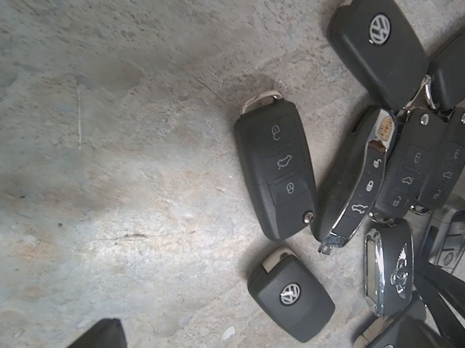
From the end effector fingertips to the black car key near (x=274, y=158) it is 0.07 m.
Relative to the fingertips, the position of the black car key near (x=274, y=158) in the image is higher.
